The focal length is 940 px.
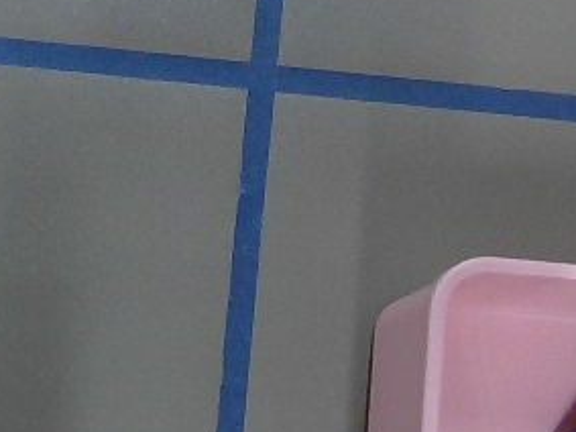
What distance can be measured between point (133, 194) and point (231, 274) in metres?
0.05

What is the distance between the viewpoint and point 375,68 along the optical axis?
359 mm

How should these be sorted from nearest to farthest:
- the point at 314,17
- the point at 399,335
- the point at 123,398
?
the point at 399,335, the point at 123,398, the point at 314,17

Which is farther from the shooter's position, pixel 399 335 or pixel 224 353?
pixel 224 353

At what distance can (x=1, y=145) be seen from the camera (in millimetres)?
338

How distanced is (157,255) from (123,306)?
0.02 meters

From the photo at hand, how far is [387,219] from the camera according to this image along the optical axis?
1.162 feet

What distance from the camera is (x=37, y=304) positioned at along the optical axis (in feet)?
1.09

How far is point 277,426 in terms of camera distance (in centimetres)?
34.1

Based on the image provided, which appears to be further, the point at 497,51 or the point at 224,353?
the point at 497,51

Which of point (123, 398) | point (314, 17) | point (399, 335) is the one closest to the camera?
point (399, 335)

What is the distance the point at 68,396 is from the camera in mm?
332

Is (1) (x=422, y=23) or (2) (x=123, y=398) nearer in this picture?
(2) (x=123, y=398)

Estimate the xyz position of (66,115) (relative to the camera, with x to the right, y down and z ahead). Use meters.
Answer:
(-0.081, -0.037, 0.342)

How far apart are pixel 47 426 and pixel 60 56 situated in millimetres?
136

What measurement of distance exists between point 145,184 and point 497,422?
15.5 cm

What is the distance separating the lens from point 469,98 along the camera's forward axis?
36.2 centimetres

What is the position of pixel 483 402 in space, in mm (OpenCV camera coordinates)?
(71, 68, 348)

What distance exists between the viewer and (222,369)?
1.117 feet

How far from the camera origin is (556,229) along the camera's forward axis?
0.36 metres

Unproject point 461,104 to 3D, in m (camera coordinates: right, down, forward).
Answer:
(0.064, -0.041, 0.362)

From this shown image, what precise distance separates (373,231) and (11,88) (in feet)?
0.47

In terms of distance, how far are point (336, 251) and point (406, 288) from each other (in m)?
0.03
